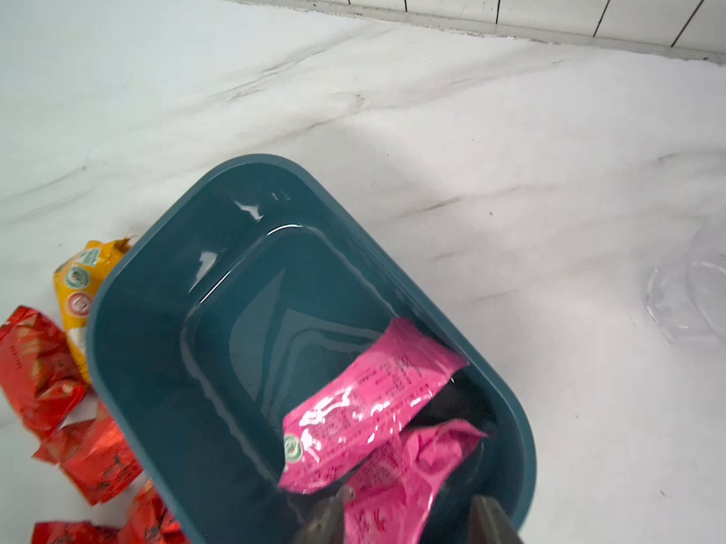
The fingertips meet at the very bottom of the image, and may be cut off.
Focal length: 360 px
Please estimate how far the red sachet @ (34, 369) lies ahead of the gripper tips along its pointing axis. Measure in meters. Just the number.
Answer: 0.133
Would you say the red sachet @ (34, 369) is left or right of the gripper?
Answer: left
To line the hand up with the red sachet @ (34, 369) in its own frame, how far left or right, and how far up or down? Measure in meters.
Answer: left by 0.250, down by 0.050
